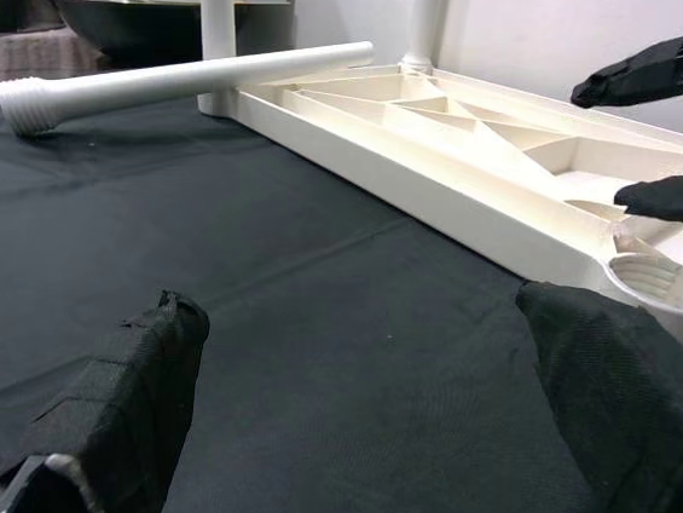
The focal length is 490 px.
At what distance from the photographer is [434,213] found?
356 millimetres

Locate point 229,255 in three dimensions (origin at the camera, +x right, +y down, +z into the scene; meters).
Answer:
(-0.067, 0.000, 0.296)

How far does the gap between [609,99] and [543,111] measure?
1.196 feet

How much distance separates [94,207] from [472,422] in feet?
0.910

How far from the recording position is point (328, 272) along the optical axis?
0.948 feet

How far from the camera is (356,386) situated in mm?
212

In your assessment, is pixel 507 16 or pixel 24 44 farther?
pixel 24 44

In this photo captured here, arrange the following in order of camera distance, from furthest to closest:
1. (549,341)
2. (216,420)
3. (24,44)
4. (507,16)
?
(24,44)
(507,16)
(216,420)
(549,341)

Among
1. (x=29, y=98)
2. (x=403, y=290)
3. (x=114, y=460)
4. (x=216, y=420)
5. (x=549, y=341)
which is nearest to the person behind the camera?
(x=114, y=460)

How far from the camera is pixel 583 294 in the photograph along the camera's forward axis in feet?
0.301

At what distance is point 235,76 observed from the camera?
0.530 metres

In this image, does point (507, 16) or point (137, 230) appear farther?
point (507, 16)

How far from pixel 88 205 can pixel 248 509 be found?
0.840ft

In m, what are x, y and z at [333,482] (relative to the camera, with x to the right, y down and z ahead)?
(-0.003, 0.079, 0.172)

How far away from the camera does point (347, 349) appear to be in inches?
9.17

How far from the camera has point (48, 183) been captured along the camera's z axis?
0.362 m

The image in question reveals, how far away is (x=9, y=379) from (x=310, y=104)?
38.9cm

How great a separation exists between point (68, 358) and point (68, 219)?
13.9 centimetres

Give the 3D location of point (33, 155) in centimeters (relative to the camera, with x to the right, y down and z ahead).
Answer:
(-25.5, -8.4, 40.4)

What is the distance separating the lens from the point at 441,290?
283 millimetres

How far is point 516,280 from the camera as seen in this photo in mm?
308

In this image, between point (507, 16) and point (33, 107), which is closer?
point (33, 107)

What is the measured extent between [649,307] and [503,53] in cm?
55.8
